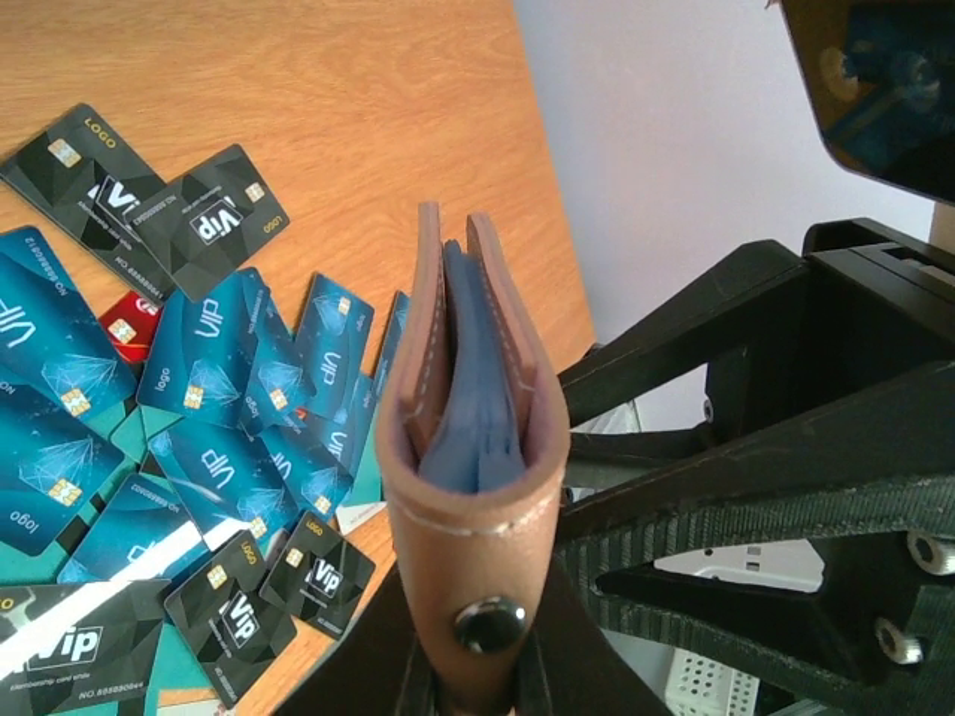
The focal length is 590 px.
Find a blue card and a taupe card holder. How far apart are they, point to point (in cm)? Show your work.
Blue card: at (197, 372), depth ≈ 30.4 cm
Taupe card holder: at (472, 439), depth ≈ 5.8 cm
Offset across the image ≈ 14.4 cm
Depth offset = 30.4 − 5.8 = 24.6 cm
Distance = √(offset across the image² + depth offset²) = √(14.4² + 24.6²) = 28.5 cm
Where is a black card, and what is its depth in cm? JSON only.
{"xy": [217, 215], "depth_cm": 32.1}
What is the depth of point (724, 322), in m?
0.126
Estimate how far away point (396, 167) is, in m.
0.438
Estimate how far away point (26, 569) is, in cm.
24.5
